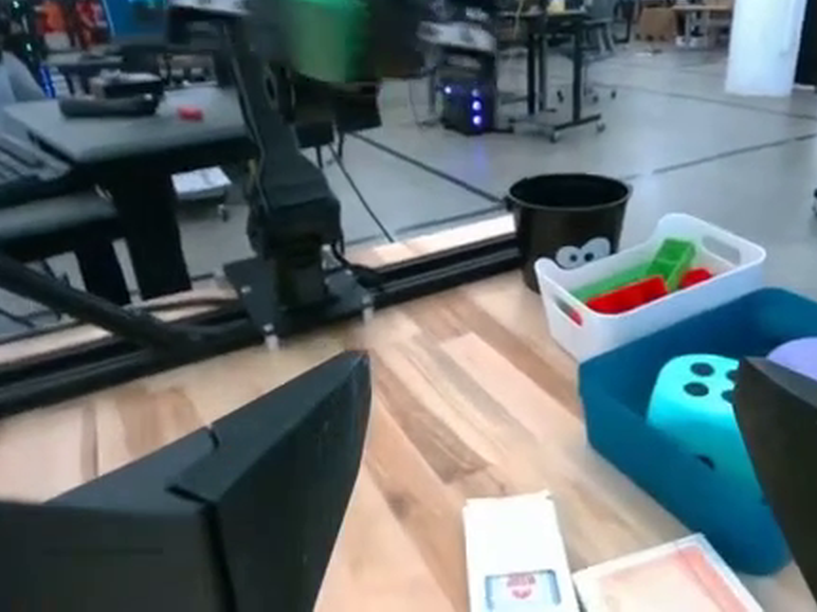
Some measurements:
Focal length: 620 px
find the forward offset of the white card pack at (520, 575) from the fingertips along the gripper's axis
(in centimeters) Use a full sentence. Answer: Counting only the direction the gripper points, the white card pack at (520, 575) is ahead of the jaw tips by 18.4 cm.
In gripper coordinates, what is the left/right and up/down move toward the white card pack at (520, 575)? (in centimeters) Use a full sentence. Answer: In the end effector's frame, pointing the fingers straight at the white card pack at (520, 575) calls for a shift of 0.3 cm to the right and 24.1 cm down.
